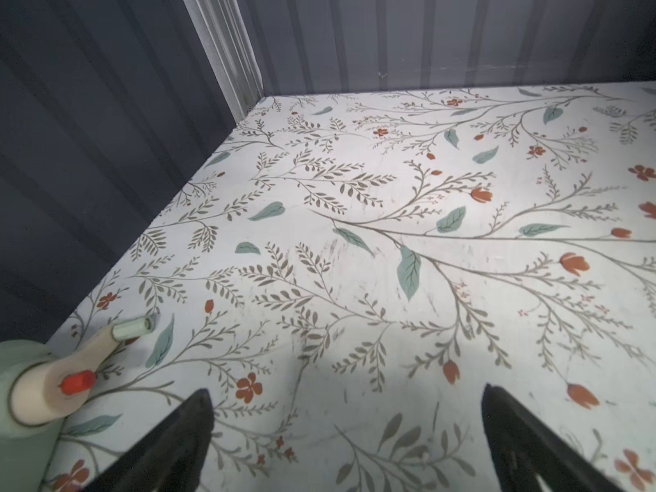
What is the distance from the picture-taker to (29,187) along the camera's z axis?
0.768 feet

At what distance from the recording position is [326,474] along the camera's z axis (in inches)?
4.85

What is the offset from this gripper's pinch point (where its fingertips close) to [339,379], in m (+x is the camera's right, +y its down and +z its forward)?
(0.000, 0.015, 0.053)

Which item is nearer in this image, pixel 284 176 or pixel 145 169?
pixel 284 176

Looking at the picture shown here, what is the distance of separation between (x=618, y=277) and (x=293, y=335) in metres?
0.191

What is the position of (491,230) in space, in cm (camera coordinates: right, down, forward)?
(11.5, -1.0, 18.4)

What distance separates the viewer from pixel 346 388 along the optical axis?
0.471ft

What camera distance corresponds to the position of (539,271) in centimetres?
15.9

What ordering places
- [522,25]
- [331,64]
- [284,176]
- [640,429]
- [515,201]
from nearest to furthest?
[640,429] < [515,201] < [284,176] < [522,25] < [331,64]

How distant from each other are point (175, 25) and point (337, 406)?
416 mm

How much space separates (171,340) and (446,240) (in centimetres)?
19.1

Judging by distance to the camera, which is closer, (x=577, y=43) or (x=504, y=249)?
(x=504, y=249)

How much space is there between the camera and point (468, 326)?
0.149 metres

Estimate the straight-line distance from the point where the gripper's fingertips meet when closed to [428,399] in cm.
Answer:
6.1

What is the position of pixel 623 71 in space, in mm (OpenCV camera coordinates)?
(338, -186, 290)

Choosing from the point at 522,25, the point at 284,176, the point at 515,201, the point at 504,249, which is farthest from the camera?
the point at 522,25

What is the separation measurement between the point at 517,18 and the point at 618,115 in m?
0.148

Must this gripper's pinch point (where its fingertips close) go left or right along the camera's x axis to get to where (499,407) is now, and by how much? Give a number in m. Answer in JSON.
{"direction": "right", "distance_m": 0.047}

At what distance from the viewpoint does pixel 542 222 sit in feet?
0.588

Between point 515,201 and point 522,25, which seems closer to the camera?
point 515,201

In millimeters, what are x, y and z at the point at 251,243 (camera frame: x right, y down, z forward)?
(-60, -2, 223)

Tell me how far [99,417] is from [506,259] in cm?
25.3

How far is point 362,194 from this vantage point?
0.234 meters

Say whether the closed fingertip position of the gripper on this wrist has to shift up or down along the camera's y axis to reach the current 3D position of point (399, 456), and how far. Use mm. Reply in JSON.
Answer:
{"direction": "down", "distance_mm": 37}

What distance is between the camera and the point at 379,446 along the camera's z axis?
0.125 metres

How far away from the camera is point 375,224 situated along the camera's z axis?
21.0 cm

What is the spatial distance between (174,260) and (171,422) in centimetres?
17.2
